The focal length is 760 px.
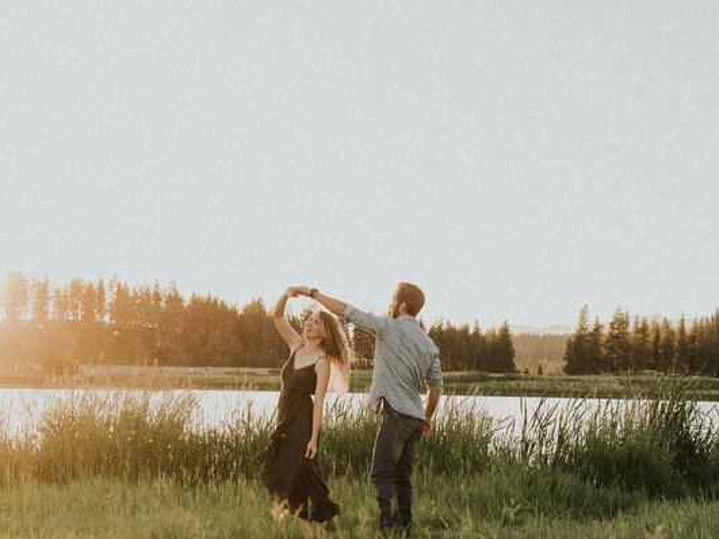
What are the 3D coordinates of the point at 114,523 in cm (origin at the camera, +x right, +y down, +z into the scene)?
(-226, 235, 673)

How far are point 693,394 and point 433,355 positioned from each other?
9450mm

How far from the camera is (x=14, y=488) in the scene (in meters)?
9.17

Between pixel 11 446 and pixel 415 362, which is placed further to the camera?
pixel 11 446

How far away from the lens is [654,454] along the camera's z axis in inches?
462

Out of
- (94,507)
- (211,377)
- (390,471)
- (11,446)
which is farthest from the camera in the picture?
(211,377)

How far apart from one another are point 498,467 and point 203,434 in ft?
14.7

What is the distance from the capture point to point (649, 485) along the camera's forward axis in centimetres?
1110

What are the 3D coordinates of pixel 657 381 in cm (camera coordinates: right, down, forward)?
(532, 208, 1411)

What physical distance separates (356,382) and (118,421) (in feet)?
155

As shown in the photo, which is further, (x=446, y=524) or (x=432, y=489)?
(x=432, y=489)

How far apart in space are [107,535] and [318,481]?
1.90 metres

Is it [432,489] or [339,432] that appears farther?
[339,432]

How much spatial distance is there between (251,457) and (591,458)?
16.3 feet

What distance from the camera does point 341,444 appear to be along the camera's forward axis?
38.5 feet

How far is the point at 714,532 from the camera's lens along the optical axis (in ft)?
21.4

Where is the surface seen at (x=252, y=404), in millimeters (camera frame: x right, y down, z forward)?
(-1914, 2416, 13157)

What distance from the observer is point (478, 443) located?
37.9 feet

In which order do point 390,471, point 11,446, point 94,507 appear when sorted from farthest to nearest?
point 11,446 → point 94,507 → point 390,471

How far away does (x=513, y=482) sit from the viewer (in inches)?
359

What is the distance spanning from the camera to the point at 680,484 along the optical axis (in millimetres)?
11156

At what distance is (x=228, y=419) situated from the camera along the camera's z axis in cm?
1264

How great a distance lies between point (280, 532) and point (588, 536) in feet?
8.59
